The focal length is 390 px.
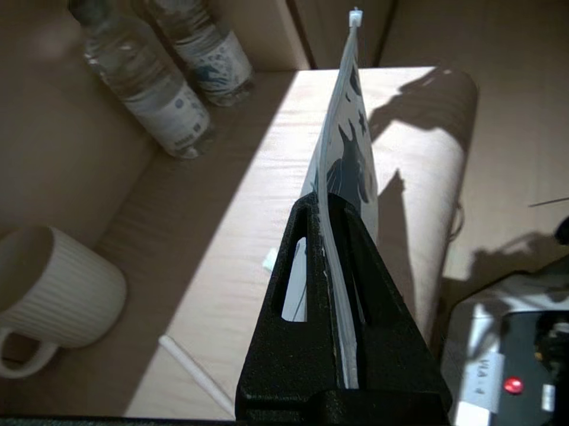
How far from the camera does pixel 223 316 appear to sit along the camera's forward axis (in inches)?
13.53

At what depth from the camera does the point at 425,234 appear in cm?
31.9

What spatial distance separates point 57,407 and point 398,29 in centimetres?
162.2

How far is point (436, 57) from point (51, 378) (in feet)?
4.788

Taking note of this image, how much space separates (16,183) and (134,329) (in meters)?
0.199

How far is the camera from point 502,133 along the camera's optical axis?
45.01 inches

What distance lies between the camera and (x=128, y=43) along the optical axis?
1.151 ft

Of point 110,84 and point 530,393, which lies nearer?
point 110,84

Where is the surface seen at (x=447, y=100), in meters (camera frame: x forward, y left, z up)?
(0.382, -0.163, 0.113)

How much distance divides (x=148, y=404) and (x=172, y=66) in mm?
320

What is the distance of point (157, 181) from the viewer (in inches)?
18.52

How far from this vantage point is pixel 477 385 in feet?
2.302

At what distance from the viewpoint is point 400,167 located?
0.356 m

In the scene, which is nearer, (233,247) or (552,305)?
(233,247)

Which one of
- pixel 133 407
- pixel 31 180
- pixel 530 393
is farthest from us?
pixel 530 393

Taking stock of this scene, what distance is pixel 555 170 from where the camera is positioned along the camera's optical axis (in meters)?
1.041

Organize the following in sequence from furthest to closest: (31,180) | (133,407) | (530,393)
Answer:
(530,393) > (31,180) > (133,407)

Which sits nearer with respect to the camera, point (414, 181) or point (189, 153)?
point (414, 181)

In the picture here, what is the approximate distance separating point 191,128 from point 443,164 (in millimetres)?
267

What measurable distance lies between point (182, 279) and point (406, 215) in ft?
0.731

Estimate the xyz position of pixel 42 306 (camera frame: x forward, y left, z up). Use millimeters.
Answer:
(321, 202, -79)

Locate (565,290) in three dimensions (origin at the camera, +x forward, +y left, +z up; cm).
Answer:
(71.5, -53.3, -14.7)

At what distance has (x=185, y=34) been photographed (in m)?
0.413
